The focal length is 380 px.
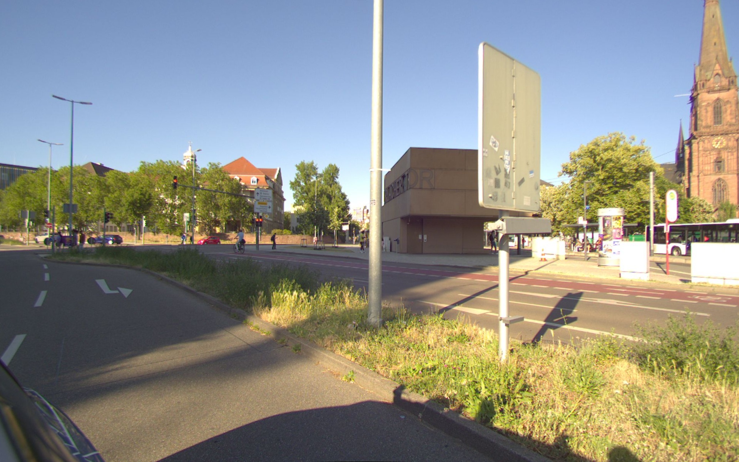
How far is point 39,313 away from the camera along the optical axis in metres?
7.56

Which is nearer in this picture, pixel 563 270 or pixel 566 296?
pixel 566 296

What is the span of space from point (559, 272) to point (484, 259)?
9.36 metres

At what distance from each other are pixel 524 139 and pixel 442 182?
77.5 feet

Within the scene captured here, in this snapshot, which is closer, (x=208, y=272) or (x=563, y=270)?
(x=208, y=272)

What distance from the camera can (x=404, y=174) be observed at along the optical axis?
29.1 meters

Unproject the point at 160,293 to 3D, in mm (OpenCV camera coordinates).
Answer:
(-5281, 1605, 9962)

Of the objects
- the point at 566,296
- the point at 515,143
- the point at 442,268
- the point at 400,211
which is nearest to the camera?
the point at 515,143

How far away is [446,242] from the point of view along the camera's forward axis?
3084cm

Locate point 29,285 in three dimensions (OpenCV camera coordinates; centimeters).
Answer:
(-1038, 169, 1191)

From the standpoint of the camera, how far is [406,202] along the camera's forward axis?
1099 inches

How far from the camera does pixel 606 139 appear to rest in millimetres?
69284

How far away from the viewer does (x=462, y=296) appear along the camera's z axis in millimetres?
9973

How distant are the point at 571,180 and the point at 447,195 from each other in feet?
196

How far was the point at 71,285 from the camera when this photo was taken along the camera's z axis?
11989mm

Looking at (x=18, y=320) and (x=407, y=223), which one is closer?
(x=18, y=320)

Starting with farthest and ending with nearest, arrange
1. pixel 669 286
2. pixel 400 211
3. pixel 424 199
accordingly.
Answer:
pixel 400 211, pixel 424 199, pixel 669 286

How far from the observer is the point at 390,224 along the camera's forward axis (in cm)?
3536

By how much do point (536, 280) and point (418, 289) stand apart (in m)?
4.76

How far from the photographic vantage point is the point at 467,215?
27405mm

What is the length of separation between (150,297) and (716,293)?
47.4ft

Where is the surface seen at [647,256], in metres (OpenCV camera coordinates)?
(9.94, 0.90, 13.42)

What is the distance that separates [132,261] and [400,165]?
19796 mm
